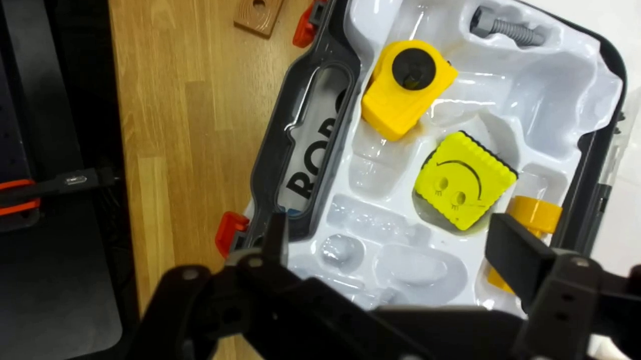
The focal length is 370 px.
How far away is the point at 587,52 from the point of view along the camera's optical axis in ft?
0.889

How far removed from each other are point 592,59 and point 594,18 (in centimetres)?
9.4

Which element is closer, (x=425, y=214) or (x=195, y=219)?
(x=425, y=214)

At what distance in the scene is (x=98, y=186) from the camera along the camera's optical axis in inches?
14.56

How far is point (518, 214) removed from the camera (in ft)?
0.843

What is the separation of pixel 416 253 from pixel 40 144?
377 millimetres

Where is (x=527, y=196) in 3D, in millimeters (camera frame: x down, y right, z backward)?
(11, 147, -260)

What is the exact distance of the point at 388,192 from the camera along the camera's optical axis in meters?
0.257

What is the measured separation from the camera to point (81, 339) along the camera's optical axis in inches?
14.84

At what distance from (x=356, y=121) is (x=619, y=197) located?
0.278 meters

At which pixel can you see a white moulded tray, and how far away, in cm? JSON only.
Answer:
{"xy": [372, 177], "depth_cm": 25.8}

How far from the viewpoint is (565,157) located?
27.8 cm

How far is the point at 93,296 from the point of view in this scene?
0.378 meters

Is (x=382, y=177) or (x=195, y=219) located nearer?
(x=382, y=177)

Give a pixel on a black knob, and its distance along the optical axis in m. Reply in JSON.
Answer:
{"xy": [413, 69], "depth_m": 0.250}

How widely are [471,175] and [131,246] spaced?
34.4 centimetres

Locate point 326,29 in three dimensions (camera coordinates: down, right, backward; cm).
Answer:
(-10.2, 0.4, -24.6)

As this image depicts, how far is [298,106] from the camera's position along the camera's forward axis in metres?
0.247

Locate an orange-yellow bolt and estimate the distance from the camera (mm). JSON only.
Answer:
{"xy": [535, 215], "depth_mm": 251}

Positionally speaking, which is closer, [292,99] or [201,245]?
[292,99]
